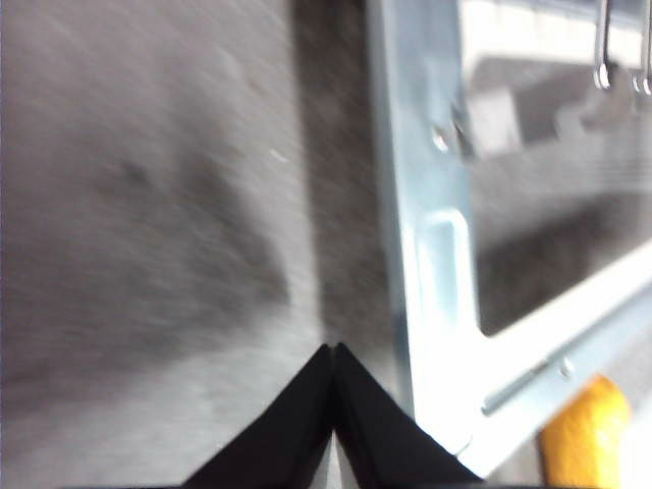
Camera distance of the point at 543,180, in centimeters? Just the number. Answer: 23.5
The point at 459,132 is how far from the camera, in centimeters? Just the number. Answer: 13.9
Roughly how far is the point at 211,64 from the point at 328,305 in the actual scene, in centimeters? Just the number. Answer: 8.1
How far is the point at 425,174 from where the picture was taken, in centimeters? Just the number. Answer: 12.9
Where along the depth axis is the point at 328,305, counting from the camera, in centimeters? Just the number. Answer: 15.5
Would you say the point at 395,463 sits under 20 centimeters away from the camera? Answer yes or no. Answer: Yes
